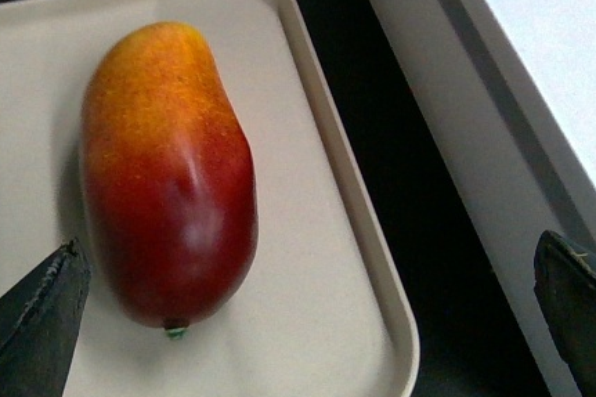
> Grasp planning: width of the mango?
0.057 m
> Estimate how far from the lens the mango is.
0.178 m
